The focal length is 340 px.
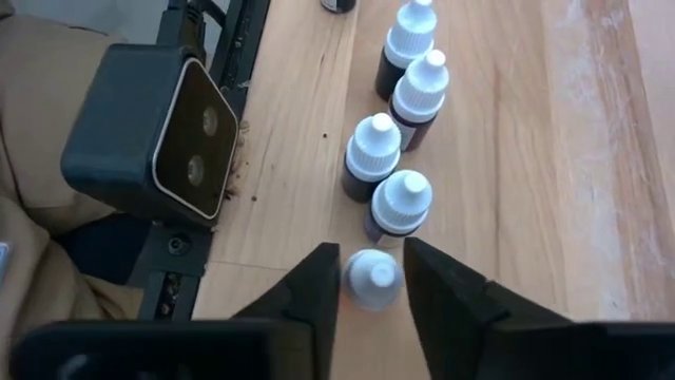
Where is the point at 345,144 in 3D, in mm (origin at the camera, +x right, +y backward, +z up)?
(2, -148, 21)

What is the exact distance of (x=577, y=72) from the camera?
0.164 meters

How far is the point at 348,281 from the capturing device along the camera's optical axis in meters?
0.116

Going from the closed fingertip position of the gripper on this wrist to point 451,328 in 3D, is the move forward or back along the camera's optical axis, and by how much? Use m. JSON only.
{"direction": "back", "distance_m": 0.039}

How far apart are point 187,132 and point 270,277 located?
0.060 metres

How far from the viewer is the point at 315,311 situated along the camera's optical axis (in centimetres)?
6.3

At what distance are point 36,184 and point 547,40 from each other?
0.477 m

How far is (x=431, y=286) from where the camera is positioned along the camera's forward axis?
3.14 inches

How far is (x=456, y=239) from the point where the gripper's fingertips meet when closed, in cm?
4.5

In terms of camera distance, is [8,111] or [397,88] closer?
[397,88]

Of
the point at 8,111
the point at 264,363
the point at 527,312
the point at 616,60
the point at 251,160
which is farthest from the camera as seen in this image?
the point at 8,111

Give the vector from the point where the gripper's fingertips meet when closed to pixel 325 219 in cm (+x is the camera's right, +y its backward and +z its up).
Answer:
(-1.7, -2.8, 0.8)

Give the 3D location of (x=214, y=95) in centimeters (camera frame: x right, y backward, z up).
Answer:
(-4.3, -11.6, 3.3)

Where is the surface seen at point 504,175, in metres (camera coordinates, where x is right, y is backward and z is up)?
(0.070, -0.146, 0.007)

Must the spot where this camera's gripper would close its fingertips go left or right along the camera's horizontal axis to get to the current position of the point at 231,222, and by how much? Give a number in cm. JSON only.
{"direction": "left", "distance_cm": 5.4}

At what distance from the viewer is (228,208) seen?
138 mm

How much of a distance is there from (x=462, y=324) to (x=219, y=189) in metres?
0.094

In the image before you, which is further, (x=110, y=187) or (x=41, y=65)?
(x=41, y=65)

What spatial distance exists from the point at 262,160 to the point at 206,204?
0.035 meters

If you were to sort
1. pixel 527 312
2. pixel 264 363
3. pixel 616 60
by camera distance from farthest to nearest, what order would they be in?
pixel 616 60, pixel 527 312, pixel 264 363

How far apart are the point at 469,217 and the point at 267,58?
117 millimetres

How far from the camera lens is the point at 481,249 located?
0.135 metres

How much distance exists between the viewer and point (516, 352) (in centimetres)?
4.9

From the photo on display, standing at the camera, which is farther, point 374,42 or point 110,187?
point 374,42

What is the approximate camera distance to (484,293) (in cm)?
6.7

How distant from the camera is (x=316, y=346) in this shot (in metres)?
0.065

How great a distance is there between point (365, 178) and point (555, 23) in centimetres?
14.4
